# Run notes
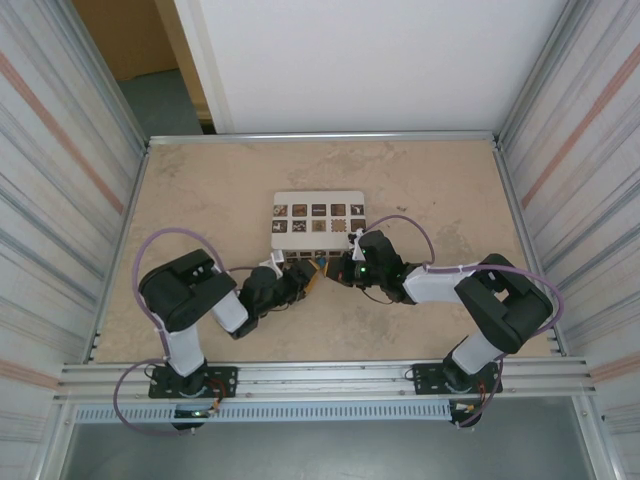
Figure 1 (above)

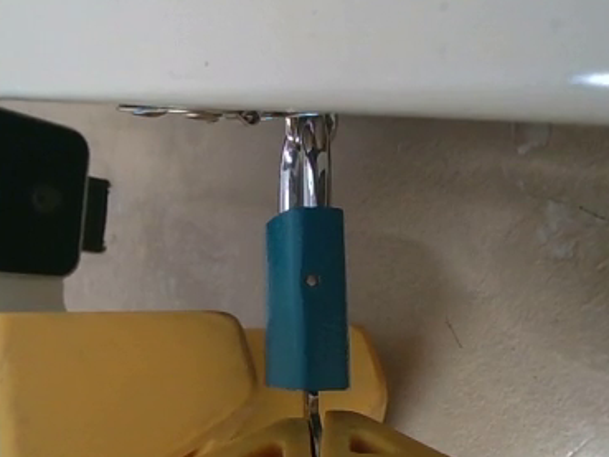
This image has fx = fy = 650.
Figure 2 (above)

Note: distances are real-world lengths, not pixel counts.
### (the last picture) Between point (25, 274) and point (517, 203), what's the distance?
4 inches

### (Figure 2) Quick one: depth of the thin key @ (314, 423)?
3 inches

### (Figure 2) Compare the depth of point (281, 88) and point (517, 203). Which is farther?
Point (517, 203)

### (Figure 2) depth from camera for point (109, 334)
4 inches

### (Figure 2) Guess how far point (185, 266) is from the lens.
10 inches

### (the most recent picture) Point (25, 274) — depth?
6 inches

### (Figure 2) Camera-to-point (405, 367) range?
6 inches

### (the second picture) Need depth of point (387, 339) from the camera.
6 inches

